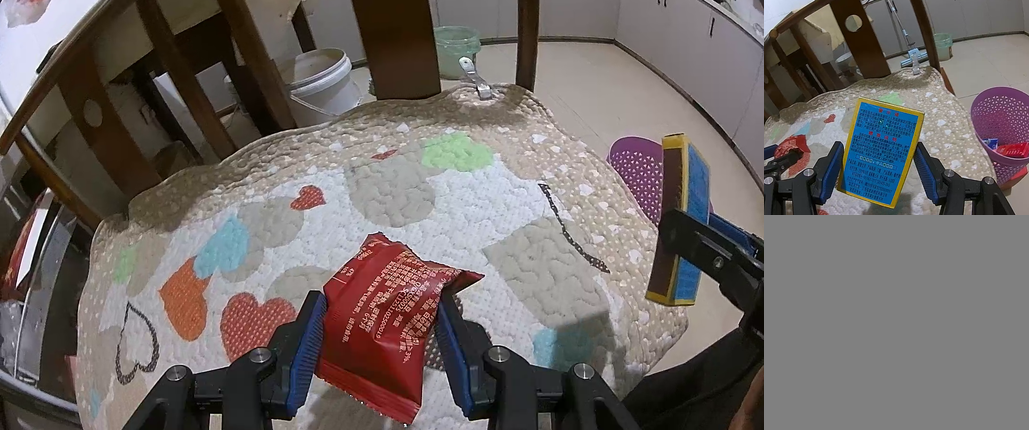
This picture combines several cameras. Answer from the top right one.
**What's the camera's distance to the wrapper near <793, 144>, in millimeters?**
164 millimeters

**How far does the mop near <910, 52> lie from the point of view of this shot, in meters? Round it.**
1.34 meters

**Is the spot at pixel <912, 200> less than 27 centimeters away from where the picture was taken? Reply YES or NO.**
YES

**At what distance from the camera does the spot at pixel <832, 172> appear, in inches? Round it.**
3 inches

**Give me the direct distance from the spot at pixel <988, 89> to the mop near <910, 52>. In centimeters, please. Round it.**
114 centimeters

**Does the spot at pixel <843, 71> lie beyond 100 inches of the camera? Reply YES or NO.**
NO

